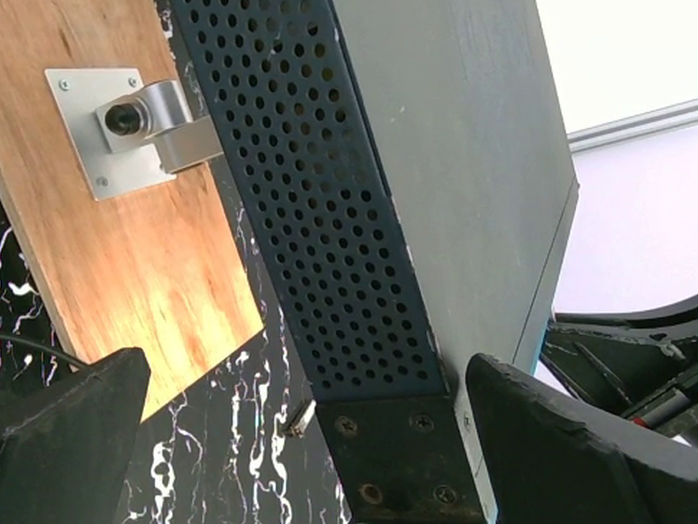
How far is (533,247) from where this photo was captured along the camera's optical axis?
0.927 feet

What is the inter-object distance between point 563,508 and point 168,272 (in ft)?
1.405

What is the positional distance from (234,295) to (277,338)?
0.099 metres

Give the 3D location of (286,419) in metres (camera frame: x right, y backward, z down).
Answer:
(-0.070, -0.614, 0.177)

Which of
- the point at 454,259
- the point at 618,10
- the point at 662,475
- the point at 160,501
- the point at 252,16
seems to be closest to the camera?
the point at 662,475

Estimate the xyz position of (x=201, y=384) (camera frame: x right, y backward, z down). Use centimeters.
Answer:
(-13.6, -50.3, 11.2)

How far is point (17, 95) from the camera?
37.7cm

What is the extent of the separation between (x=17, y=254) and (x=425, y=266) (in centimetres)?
32.9

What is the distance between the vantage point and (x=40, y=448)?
0.087 meters

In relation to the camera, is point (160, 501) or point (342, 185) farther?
point (160, 501)

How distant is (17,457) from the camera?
80mm

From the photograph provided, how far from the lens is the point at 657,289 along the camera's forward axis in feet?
2.922

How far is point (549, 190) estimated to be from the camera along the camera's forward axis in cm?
36.5

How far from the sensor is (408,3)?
17.6cm

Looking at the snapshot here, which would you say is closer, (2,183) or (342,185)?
(342,185)

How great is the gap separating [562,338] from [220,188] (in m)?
0.374

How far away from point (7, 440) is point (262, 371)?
523 mm

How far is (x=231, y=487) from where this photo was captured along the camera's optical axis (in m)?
0.513

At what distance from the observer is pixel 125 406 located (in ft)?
0.418

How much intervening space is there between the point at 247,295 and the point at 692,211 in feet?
2.370

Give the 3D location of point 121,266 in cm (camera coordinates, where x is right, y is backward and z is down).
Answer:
(-17.9, -42.9, 0.3)

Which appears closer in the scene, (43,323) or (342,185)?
(342,185)

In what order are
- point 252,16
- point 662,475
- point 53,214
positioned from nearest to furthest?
1. point 662,475
2. point 252,16
3. point 53,214
